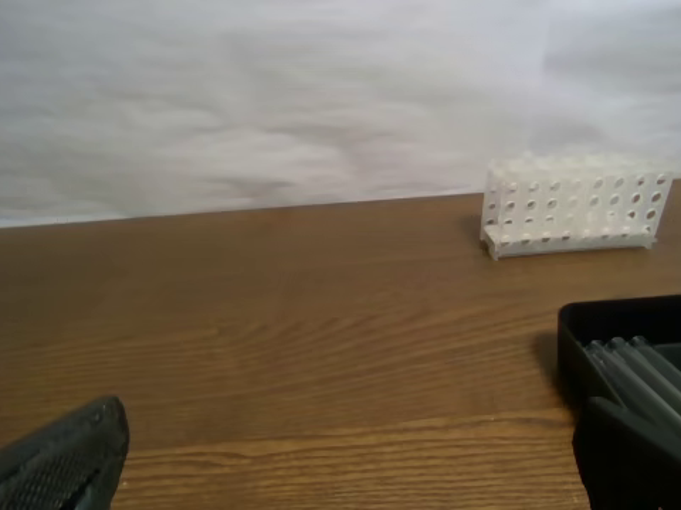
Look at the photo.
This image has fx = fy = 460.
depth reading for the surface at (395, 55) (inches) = 21.8
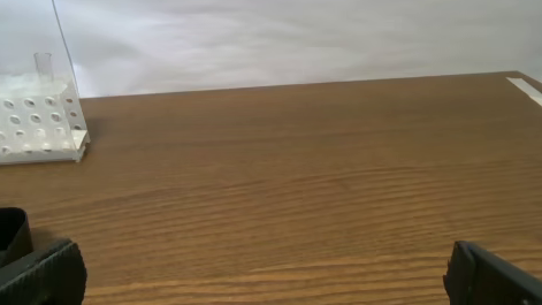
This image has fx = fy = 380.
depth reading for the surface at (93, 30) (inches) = 21.6
